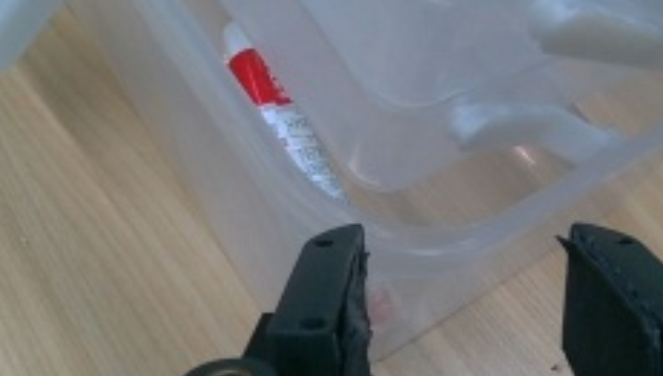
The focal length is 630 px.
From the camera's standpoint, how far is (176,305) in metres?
0.21

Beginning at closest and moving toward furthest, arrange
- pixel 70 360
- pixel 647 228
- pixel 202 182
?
1. pixel 70 360
2. pixel 202 182
3. pixel 647 228

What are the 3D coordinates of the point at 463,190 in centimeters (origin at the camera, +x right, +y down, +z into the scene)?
(5.5, 0.1, 25.4)

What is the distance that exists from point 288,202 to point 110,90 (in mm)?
158

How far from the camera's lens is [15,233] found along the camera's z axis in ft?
0.73

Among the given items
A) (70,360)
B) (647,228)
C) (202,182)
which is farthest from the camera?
(647,228)

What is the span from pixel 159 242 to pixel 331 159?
7.1cm

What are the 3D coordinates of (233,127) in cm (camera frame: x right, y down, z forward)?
(-2.1, -1.3, 14.4)

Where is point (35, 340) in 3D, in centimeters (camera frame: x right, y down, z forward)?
(-9.0, 4.8, 20.3)

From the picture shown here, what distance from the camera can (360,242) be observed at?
4.05 inches

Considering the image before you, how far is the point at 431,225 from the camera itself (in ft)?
0.80

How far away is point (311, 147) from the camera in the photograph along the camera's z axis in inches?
9.14

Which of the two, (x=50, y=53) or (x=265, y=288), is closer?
(x=265, y=288)

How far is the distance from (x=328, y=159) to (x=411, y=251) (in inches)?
5.41

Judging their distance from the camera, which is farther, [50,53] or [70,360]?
[50,53]

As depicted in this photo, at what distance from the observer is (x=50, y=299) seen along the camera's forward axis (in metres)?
0.21

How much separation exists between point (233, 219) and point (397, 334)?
66mm

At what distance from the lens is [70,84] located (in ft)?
0.84

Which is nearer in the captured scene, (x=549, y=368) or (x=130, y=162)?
(x=549, y=368)

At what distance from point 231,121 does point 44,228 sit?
11.2cm

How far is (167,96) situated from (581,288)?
0.17m

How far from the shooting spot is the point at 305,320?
75mm

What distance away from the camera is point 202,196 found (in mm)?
227
